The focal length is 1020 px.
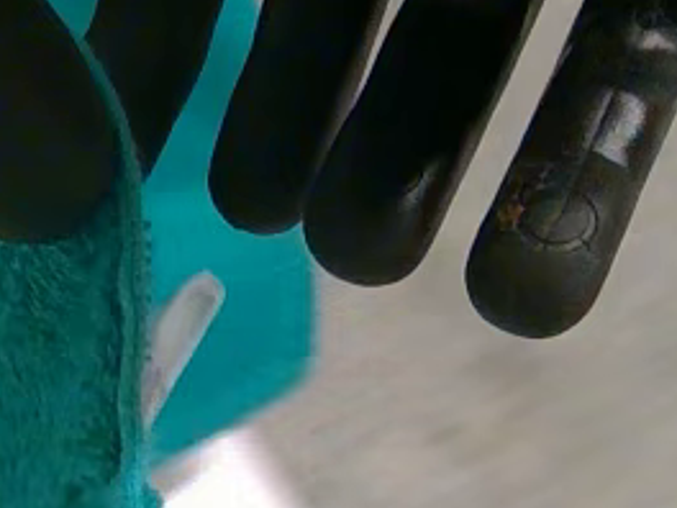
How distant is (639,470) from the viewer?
0.587 meters

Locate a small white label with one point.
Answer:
(178, 329)

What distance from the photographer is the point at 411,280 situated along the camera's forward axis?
0.603m

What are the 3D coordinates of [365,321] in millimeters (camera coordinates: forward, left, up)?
(609, -15, -41)

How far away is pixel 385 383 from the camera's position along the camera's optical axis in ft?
2.002

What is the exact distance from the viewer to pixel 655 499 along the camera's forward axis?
58.7 centimetres

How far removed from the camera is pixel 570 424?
23.32 inches

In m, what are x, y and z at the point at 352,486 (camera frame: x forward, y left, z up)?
(0.619, -0.008, -0.143)

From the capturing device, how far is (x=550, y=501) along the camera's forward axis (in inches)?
23.54

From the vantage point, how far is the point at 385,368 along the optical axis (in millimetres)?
610

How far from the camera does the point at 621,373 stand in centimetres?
58.5
